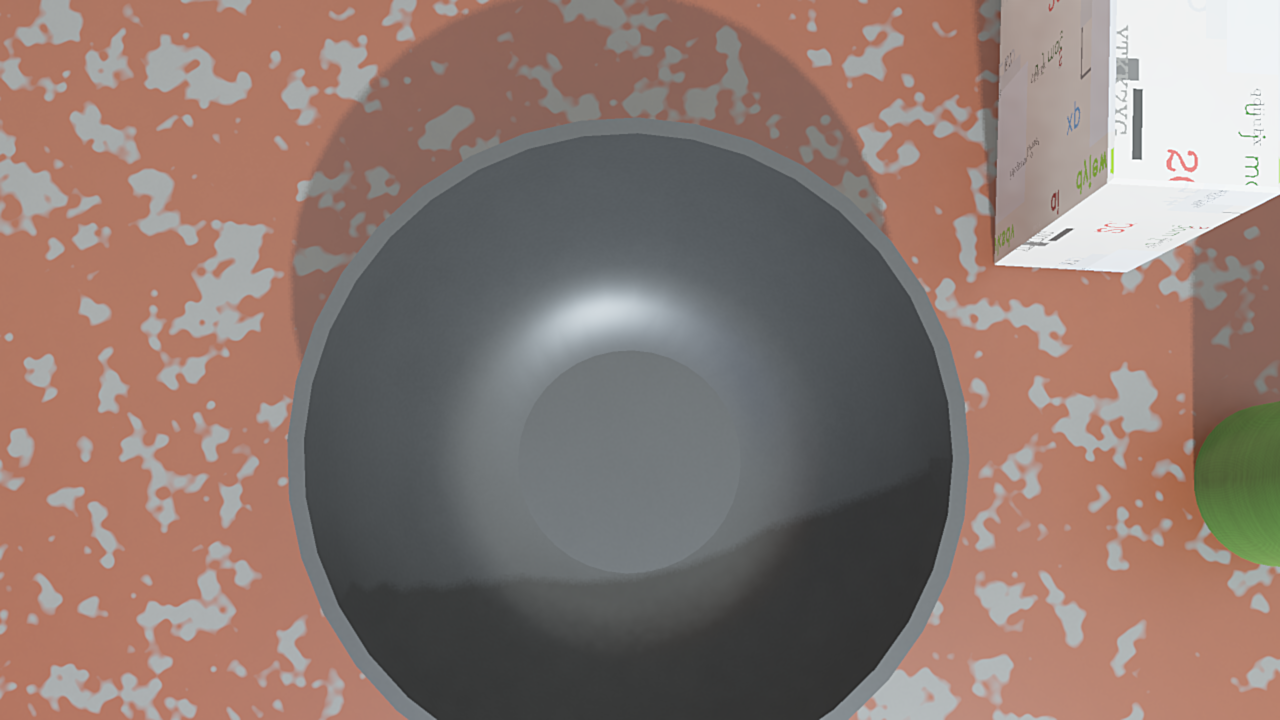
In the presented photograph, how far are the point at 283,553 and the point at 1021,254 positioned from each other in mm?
170

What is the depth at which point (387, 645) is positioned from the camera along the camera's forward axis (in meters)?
0.252

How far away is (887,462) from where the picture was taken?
271 millimetres

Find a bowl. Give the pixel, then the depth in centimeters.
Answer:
(628, 438), 29.4 centimeters

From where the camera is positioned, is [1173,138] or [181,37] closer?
[1173,138]

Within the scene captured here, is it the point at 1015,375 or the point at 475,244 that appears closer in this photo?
the point at 475,244

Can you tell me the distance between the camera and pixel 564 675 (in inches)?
10.80

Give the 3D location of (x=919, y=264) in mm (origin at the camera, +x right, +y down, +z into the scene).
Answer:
(62, -21, 302)

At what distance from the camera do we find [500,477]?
29.2 cm

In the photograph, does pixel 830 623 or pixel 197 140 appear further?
pixel 197 140

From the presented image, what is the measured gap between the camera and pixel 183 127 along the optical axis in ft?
1.002

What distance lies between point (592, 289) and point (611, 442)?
33 millimetres

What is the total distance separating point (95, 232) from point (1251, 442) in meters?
0.248

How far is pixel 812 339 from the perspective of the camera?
11.14 inches

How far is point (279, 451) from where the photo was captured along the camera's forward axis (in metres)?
0.297

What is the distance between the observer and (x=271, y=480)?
0.296 metres

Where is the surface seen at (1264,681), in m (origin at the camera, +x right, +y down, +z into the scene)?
(0.133, 0.069, 0.292)

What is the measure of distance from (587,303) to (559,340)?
1.0cm
